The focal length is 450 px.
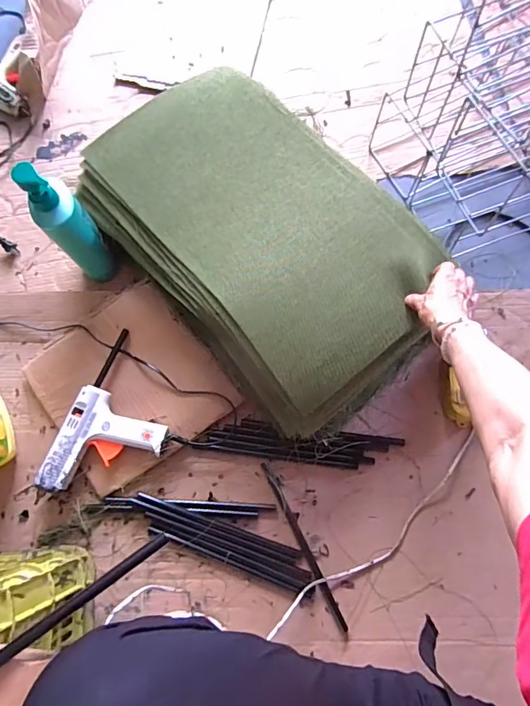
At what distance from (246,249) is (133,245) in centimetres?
19.2

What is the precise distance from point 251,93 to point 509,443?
0.700 metres

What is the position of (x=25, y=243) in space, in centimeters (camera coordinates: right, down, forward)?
(-45.7, -20.8, 85.8)

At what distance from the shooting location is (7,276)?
839 mm

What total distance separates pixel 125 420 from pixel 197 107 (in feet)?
1.792

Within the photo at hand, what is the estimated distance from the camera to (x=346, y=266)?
0.662 m

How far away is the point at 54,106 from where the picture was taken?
937 mm

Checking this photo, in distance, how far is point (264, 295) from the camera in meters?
0.646

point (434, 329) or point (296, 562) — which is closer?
point (434, 329)

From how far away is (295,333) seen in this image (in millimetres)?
641

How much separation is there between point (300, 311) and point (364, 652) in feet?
1.649

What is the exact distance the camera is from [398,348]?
0.663 meters

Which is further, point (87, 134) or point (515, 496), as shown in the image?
point (87, 134)

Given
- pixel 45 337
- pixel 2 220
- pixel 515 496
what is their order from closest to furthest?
1. pixel 515 496
2. pixel 45 337
3. pixel 2 220

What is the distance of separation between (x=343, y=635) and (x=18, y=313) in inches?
29.12

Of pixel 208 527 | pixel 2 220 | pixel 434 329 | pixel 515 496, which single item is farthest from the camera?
pixel 2 220

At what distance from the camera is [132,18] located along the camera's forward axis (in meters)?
1.004

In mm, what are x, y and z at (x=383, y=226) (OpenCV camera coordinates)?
(179, -192, 681)

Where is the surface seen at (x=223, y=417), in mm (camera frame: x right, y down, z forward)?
(-67, 106, 737)

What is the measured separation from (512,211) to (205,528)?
813mm

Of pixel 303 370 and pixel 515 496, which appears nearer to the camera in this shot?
pixel 515 496

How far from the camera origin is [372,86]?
906mm

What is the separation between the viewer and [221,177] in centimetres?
73.0
